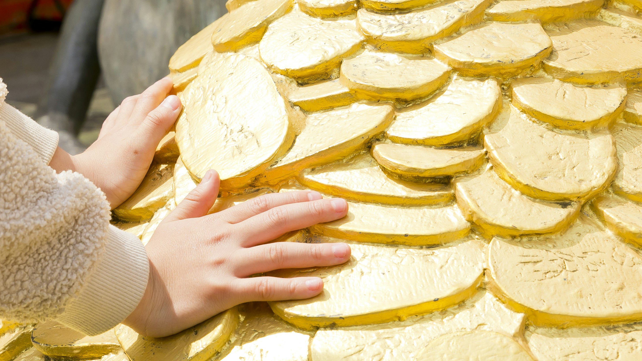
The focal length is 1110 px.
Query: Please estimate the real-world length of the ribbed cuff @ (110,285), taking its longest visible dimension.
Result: ~7.5 cm.
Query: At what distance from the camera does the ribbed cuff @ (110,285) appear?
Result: ~75.7 cm.
